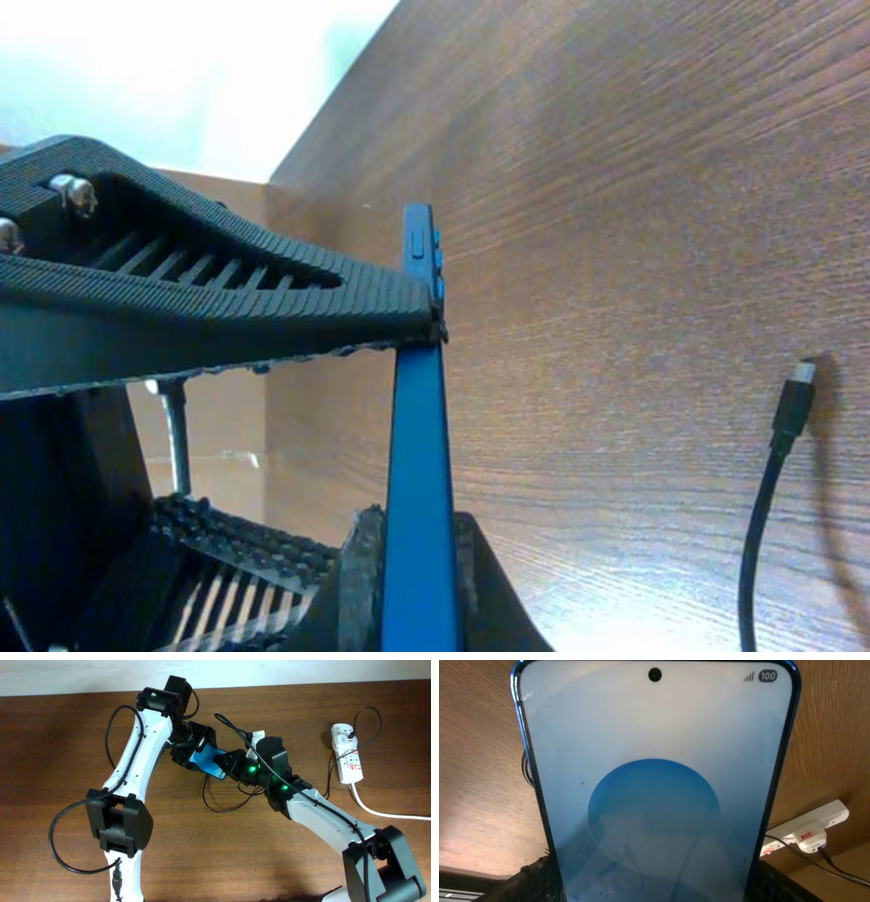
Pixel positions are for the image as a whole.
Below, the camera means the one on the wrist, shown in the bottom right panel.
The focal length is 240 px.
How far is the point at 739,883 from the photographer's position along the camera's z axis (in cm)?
9.0

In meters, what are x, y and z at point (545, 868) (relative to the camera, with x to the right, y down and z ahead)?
(-0.037, 0.030, 0.082)

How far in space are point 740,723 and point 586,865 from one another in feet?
0.229

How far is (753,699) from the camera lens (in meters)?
0.064

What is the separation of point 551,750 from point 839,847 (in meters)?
0.864

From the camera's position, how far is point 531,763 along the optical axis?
0.237ft

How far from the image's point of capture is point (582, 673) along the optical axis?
2.47 inches

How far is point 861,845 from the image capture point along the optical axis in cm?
71.2

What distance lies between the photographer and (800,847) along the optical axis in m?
0.439

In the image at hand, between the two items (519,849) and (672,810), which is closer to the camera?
(672,810)

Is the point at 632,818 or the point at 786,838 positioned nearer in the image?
the point at 632,818

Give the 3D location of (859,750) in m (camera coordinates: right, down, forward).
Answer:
(0.295, -0.043, 0.338)

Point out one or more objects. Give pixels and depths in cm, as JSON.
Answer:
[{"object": "phone", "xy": [656, 801], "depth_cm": 7.7}]

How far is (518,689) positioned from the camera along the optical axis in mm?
64

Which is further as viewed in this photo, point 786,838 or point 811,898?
point 786,838

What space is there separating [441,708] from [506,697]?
4.7cm

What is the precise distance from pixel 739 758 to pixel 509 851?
0.368 meters

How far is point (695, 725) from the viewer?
6.7 centimetres
